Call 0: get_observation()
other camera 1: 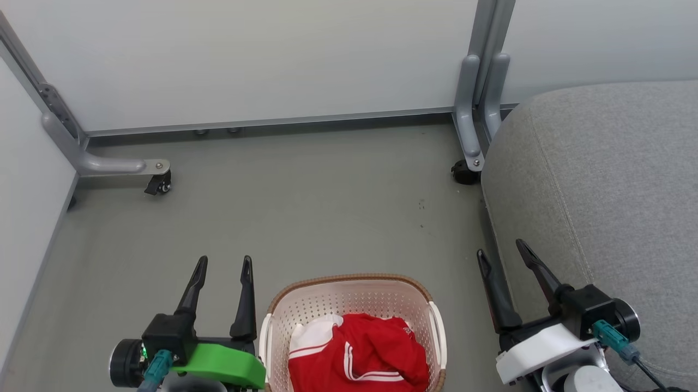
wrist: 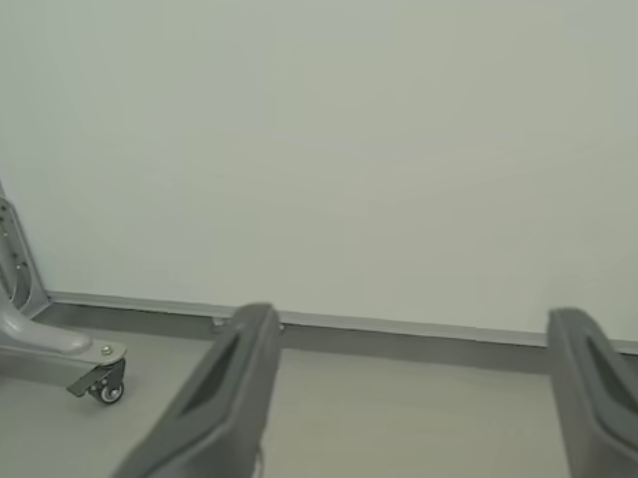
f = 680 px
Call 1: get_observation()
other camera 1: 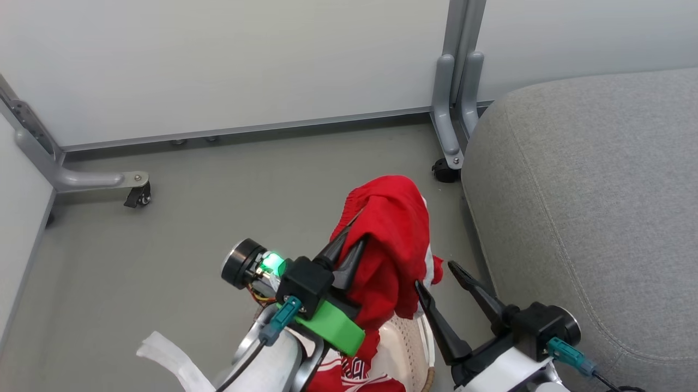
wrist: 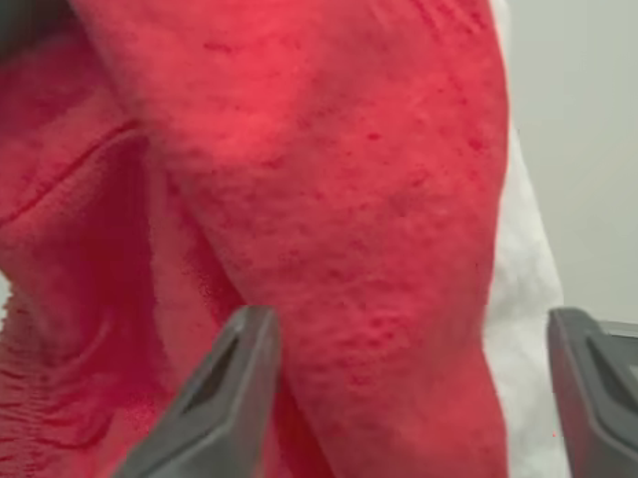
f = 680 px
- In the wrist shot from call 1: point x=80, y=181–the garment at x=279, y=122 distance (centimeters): 4
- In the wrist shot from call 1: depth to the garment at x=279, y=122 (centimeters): 12
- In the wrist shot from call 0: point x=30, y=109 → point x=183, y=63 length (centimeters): 26
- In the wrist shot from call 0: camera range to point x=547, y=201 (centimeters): 77
